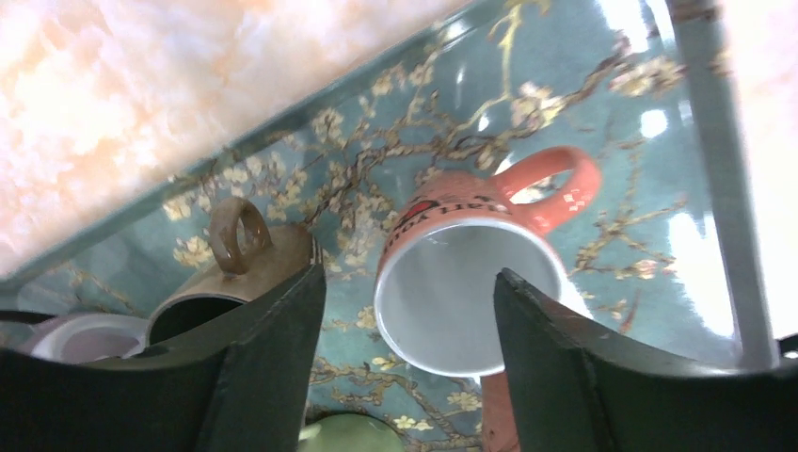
Q: If the image is given a quarter turn counterclockwise, would the brown mug located at (274, 268) end up below or above the salmon-orange mug located at (452, 301)?
A: Below.
Q: A vertical partition drawn in the image halfway between the brown mug located at (274, 268) and the salmon-orange mug located at (452, 301) splits the picture in two. Which part holds the salmon-orange mug located at (452, 301): right or left?
A: Right.
